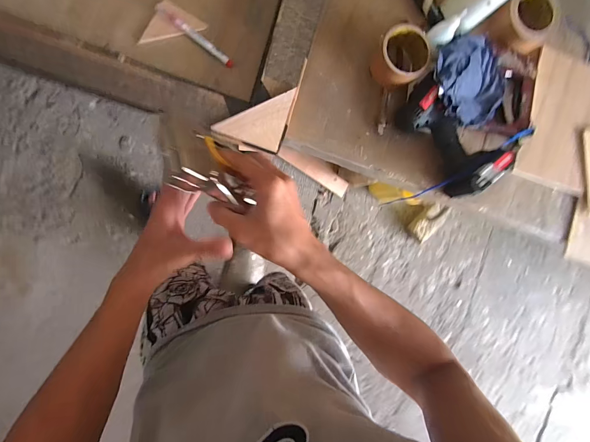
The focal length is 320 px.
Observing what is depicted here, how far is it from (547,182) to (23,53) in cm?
94.8

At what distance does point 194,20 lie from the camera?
0.532 metres

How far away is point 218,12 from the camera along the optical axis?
54.1 centimetres

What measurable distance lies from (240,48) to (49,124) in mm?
1103

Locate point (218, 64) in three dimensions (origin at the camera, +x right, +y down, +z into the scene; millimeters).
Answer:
(-129, -264, 541)

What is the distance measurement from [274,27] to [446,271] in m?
1.383

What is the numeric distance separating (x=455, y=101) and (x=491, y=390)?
5.323ft

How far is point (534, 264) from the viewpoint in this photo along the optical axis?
62.95 inches

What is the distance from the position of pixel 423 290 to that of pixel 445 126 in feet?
3.605

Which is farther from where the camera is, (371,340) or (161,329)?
(161,329)

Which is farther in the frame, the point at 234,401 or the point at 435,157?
the point at 435,157

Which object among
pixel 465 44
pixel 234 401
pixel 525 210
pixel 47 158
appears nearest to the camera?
pixel 234 401

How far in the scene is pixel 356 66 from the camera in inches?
23.11

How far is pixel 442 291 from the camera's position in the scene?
152.5 centimetres

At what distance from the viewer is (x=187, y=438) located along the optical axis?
0.245 meters

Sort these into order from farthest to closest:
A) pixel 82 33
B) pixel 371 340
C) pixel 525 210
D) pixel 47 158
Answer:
pixel 47 158 > pixel 525 210 > pixel 82 33 > pixel 371 340

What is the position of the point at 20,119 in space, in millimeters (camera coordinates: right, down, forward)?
(-1055, -387, 1201)

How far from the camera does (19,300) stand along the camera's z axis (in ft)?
3.999

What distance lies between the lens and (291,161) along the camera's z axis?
138.1 centimetres

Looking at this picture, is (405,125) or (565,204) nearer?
(405,125)

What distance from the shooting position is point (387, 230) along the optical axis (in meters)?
1.486

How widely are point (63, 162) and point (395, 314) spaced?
137.5 cm

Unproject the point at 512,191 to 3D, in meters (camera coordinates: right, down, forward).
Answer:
(0.435, -0.058, 0.647)
